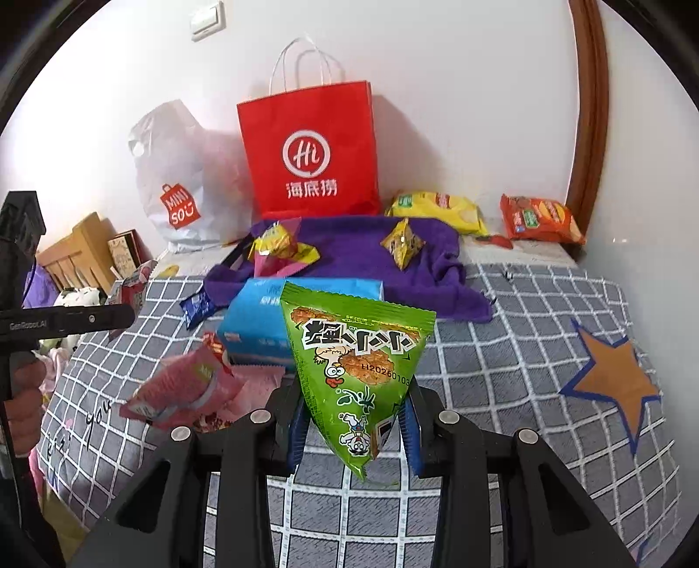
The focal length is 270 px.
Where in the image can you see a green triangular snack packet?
(354, 363)

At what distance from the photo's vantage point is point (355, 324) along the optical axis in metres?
0.091

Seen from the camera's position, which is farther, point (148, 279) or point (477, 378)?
point (477, 378)

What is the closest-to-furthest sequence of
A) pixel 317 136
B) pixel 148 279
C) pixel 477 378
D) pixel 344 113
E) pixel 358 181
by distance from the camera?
pixel 148 279 < pixel 477 378 < pixel 344 113 < pixel 317 136 < pixel 358 181

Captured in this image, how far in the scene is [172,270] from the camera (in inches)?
17.61

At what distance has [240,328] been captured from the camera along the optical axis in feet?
0.769

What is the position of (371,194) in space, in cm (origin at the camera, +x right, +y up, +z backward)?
(2.8, 17.5, -43.4)

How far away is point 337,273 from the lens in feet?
1.246

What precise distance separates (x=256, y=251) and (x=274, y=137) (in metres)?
0.207

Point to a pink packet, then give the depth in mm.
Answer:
(188, 389), 159 mm

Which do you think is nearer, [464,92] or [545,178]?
[464,92]

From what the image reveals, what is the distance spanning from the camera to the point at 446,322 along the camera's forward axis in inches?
11.67

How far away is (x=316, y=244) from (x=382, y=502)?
1.288 feet

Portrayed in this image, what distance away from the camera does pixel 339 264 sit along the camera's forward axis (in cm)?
39.8

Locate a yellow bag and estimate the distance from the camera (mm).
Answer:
[441, 208], 456 mm

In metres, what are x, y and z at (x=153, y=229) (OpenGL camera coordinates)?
(-0.640, 0.215, -0.657)

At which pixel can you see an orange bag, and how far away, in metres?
(542,219), 0.427 metres

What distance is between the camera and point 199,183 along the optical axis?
0.401m

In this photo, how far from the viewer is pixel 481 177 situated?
48.1 centimetres

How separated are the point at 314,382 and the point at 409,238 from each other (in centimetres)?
31.3

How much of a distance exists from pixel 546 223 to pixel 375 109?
401mm
